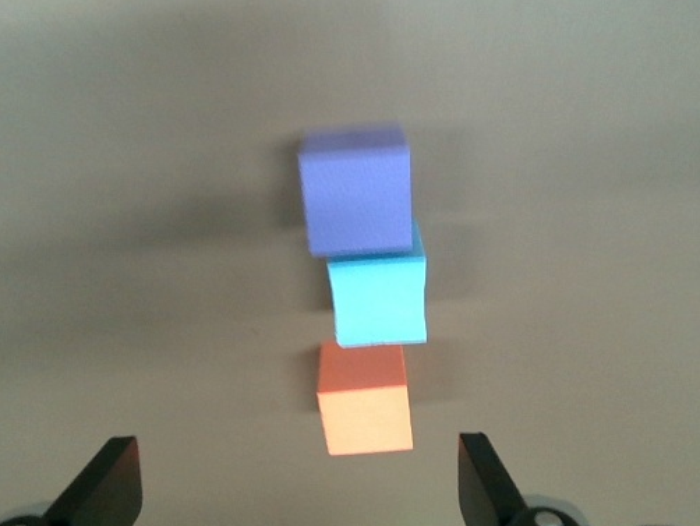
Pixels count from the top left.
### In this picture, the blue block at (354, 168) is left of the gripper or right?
right

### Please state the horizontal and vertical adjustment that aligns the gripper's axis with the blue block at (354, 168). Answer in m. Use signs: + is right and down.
0.023, -0.087

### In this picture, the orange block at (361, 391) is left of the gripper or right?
right

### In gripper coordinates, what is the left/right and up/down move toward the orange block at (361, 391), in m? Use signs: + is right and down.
0.031, 0.064

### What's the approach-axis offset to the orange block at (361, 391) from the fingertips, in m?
0.203

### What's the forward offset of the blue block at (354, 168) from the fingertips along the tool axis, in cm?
14.3

